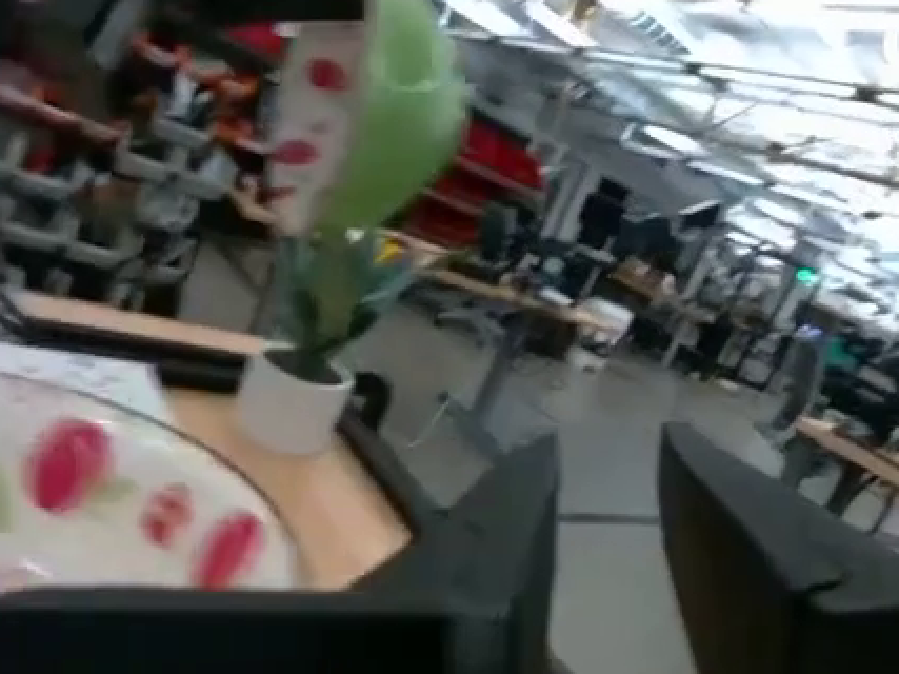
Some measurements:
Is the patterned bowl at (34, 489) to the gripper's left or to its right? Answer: From what I can see, left.
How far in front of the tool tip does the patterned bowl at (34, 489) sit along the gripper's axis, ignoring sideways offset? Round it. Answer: Roughly 4 centimetres ahead of the tips.
